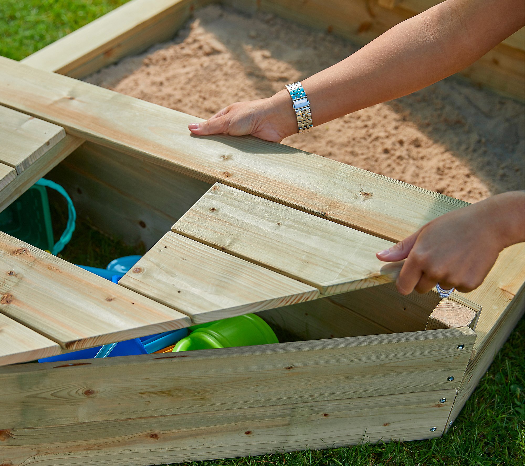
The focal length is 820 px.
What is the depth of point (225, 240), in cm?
89.8
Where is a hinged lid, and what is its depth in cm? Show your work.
Pixel: (253, 258)
Edges: (121, 279), (400, 262)
Span in the image = √((400 − 121)² + (279 − 262)²) = 280 px
Physical span ≈ 29.8 cm
Depth = focal length × physical span ÷ span in the image = 820 × 29.8 ÷ 280 = 87.3 cm
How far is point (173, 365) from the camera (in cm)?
88.2
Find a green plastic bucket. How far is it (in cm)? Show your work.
Pixel: (229, 334)
Edges: (175, 344), (271, 328)
Span in the image = √((271 − 175)² + (344 − 328)²) = 97 px
Physical span ≈ 12.3 cm
Depth = focal length × physical span ÷ span in the image = 820 × 12.3 ÷ 97 = 104.0 cm
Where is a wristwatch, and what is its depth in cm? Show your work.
Pixel: (300, 106)
Edges: (294, 82), (307, 130)
Span in the image = √((307 − 294)² + (130 − 82)²) = 50 px
Physical span ≈ 6.1 cm
Depth = focal length × physical span ÷ span in the image = 820 × 6.1 ÷ 50 = 100.0 cm
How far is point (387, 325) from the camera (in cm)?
101.6
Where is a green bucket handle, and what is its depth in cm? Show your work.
Pixel: (70, 215)
Edges: (54, 181), (66, 243)
Span in the image = √((66 − 54)² + (243 − 181)²) = 63 px
Physical span ≈ 8.9 cm
Depth = focal length × physical span ÷ span in the image = 820 × 8.9 ÷ 63 = 115.8 cm
